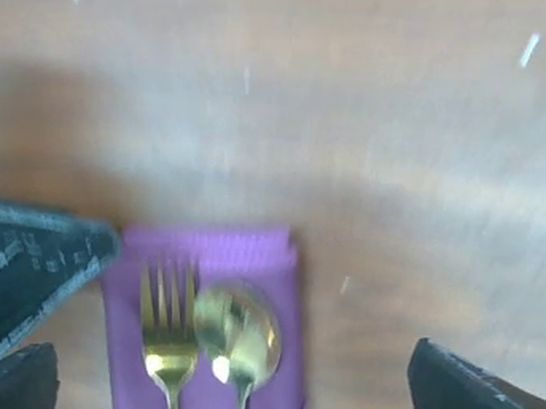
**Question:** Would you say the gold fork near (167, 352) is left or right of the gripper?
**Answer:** Left

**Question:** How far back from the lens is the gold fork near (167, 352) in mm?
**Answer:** Approx. 267mm

